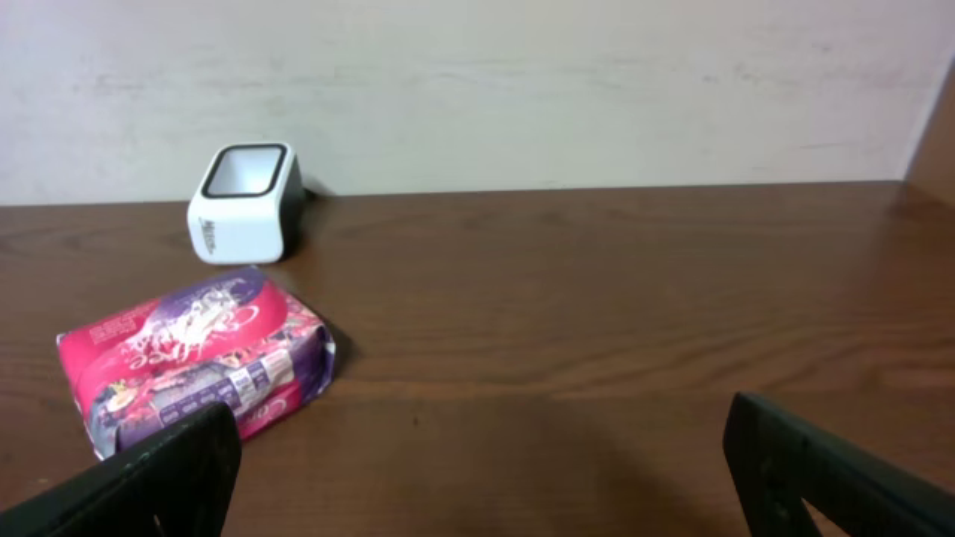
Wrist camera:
What's the left-right separation from the fingertips to the small white barcode scanner?
Laterally, the small white barcode scanner lies away from the gripper tips by 21.1 cm to the left.
Relative to the TCP, is the pink box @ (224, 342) off to the right?
No.
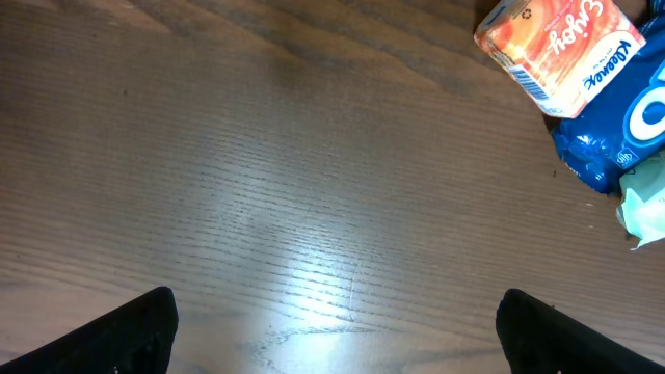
What's the left-right separation from the fingertips to the orange Kleenex tissue pack?
Laterally, the orange Kleenex tissue pack lies away from the gripper tips by 11.8 cm to the right.
Relative to the TCP, is the teal packet off to the right?
Yes.
